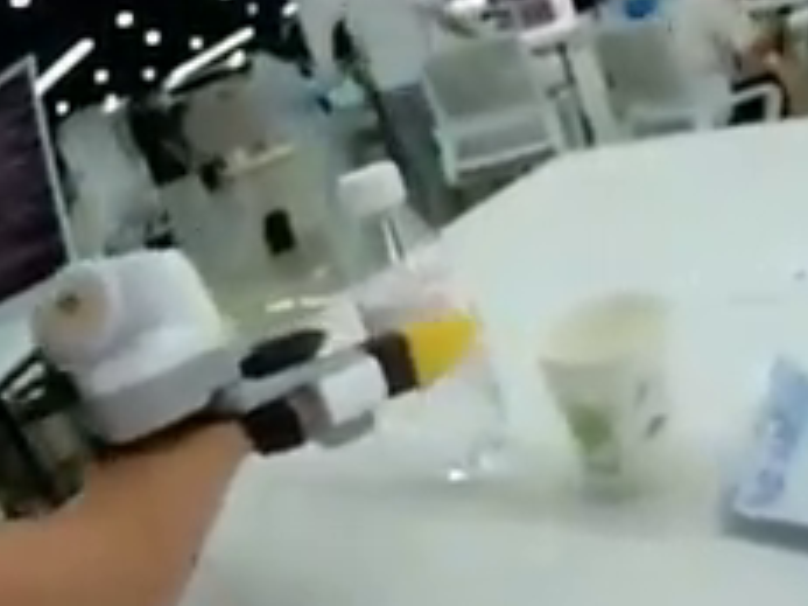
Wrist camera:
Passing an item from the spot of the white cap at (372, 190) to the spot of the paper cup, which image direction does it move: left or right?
right
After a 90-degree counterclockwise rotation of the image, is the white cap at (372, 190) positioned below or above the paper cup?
below
